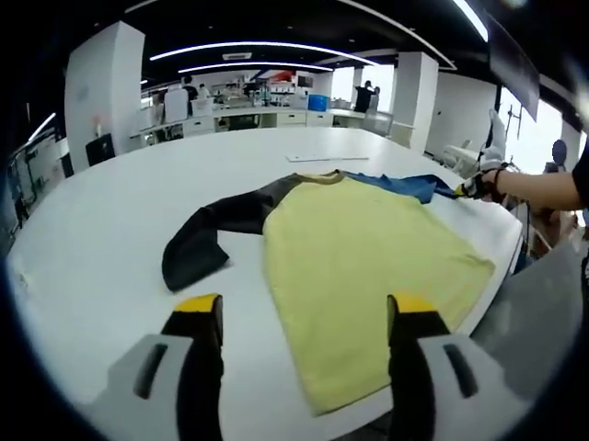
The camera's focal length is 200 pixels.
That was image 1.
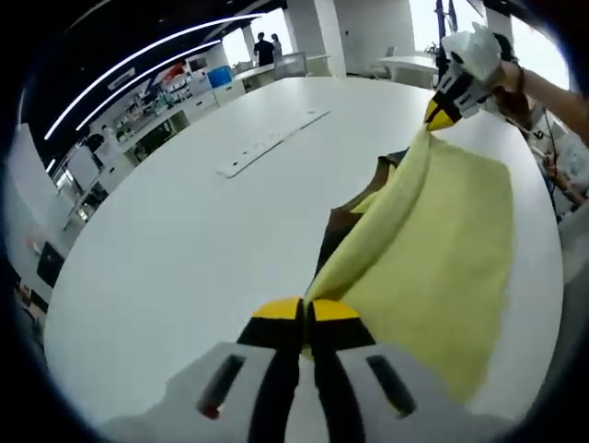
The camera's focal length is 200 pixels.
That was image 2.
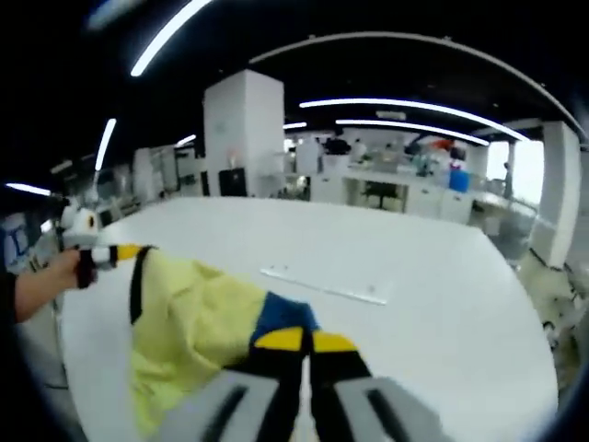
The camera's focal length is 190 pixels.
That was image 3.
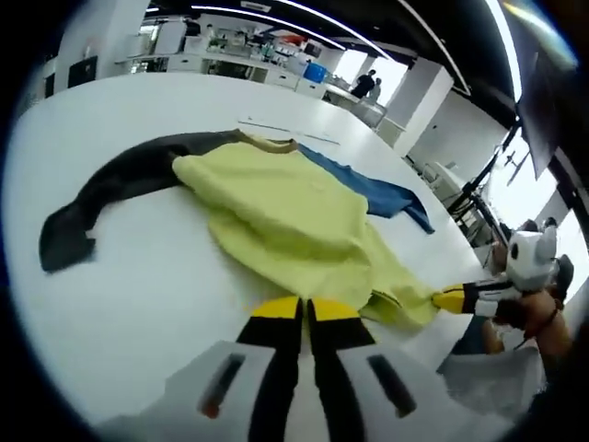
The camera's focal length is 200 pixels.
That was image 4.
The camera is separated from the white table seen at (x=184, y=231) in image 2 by 0.8 feet.
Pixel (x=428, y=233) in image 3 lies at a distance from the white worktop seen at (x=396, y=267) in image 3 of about 1.0 feet.
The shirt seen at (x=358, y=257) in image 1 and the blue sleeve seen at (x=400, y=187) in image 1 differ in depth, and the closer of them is the shirt.
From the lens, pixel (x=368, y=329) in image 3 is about 0.9 feet away.
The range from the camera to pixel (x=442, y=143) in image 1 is 12.9 feet.
